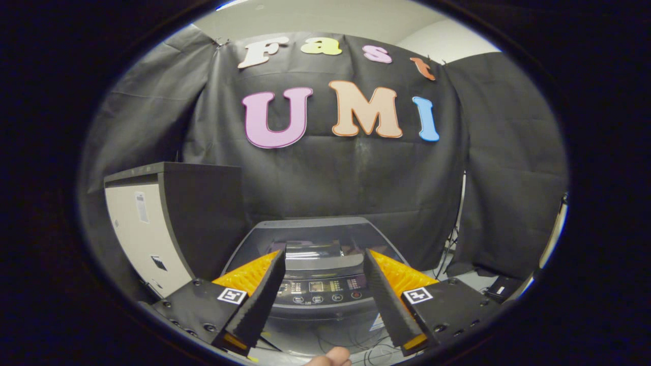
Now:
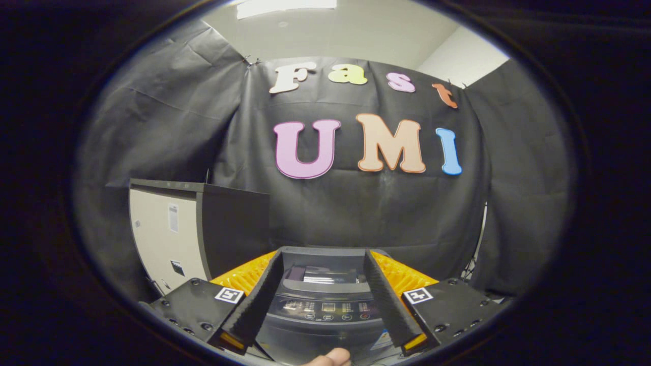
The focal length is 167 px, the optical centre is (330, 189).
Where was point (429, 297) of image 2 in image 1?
on the gripper
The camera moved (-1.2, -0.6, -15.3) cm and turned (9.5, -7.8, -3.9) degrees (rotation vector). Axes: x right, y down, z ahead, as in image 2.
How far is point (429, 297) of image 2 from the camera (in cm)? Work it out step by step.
In image 1: it moves with the camera, so can't triangulate
Estimated depth: about 5.7 cm
